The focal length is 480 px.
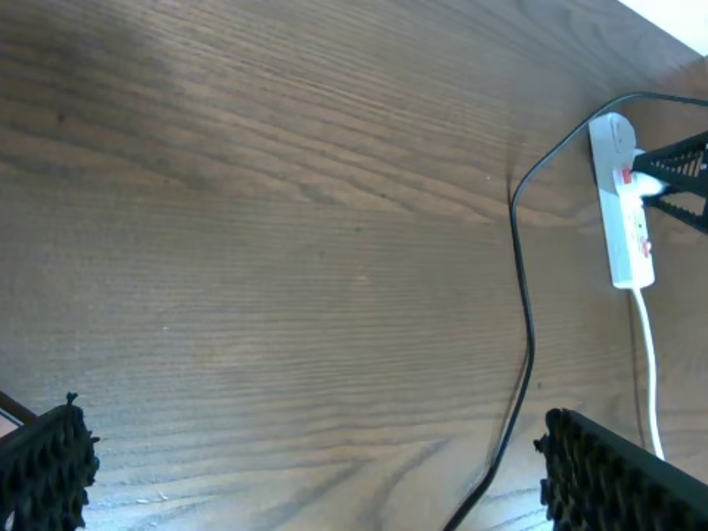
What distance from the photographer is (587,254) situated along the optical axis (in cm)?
55.8

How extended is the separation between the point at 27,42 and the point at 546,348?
48.0 centimetres

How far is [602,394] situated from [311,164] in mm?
413

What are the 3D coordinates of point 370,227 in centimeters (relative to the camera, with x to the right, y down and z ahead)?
(1.2, -2.9, 36.8)

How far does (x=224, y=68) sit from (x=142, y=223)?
122 mm

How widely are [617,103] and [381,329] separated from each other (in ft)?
1.72

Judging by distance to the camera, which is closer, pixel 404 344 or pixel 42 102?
pixel 42 102

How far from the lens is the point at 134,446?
248mm

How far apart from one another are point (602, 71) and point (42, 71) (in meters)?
0.66

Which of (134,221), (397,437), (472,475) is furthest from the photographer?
(472,475)

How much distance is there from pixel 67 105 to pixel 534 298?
42.5cm

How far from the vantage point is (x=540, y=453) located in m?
0.46

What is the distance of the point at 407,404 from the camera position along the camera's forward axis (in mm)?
365

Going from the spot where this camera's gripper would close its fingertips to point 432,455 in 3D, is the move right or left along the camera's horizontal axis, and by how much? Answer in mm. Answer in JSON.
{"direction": "right", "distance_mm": 66}

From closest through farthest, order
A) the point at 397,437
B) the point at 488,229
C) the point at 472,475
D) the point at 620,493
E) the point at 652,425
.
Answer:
the point at 620,493
the point at 397,437
the point at 472,475
the point at 488,229
the point at 652,425

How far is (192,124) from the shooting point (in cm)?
29.4

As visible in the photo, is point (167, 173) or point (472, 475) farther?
point (472, 475)

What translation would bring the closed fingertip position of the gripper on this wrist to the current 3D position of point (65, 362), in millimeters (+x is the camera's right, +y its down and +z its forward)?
(-141, 15, 139)

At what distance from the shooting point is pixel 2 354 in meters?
0.22

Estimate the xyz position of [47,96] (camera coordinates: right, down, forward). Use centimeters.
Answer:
(-16.4, -9.1, 24.7)

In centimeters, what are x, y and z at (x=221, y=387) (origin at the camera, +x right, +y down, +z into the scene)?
(-7.9, 7.2, 28.1)

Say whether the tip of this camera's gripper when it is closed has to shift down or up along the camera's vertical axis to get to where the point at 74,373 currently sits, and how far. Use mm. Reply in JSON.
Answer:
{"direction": "down", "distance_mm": 21}

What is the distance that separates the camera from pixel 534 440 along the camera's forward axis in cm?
44.2

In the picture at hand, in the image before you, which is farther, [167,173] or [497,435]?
[497,435]

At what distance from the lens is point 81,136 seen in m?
0.26

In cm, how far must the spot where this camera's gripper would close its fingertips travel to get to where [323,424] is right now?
23.6

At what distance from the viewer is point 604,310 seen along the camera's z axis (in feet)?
1.84
